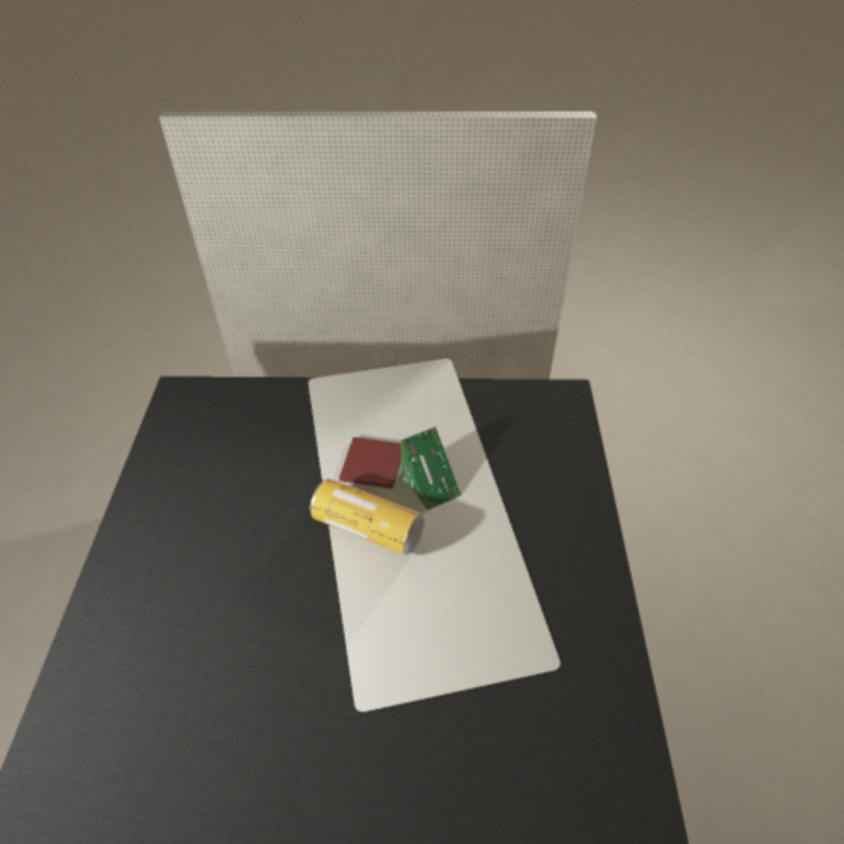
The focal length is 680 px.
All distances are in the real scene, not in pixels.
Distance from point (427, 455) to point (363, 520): 5.0in
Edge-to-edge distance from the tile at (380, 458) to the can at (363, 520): 1.1in
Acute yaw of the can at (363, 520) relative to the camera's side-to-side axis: 25 degrees
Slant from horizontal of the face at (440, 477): 43 degrees
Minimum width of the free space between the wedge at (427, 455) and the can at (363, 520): 1.4in
